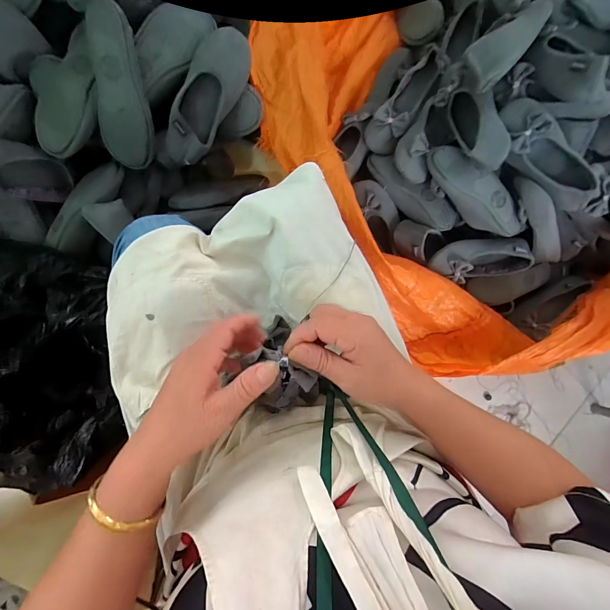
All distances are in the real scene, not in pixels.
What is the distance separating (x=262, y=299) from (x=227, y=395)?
19.4 cm

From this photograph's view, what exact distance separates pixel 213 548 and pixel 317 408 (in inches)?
7.24

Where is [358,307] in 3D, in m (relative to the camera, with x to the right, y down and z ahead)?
(0.067, 0.004, 0.410)

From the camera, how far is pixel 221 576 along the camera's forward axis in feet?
0.667

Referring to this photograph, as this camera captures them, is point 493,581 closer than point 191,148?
Yes

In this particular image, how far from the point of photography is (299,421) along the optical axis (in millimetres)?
364

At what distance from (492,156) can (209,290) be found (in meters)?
0.568

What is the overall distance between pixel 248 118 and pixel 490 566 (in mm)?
730

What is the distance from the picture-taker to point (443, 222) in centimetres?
72.9

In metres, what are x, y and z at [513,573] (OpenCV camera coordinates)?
(0.110, 0.141, 0.174)

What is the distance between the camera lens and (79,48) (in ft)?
1.880

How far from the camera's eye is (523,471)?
304 millimetres

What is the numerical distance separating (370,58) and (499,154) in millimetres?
402

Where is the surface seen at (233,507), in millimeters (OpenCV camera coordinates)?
(-57, 162, 265)

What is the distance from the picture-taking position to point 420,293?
2.230ft

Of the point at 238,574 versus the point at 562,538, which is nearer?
the point at 238,574

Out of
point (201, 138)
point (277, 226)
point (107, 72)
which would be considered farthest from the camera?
point (201, 138)

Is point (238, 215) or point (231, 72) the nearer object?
point (238, 215)

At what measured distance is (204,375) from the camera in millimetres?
263

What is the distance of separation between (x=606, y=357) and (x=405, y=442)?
3.100 feet

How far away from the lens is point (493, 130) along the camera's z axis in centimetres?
60.9

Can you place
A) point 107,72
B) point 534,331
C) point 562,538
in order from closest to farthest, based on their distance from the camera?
point 562,538
point 107,72
point 534,331

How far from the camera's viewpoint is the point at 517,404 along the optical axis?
0.898 meters
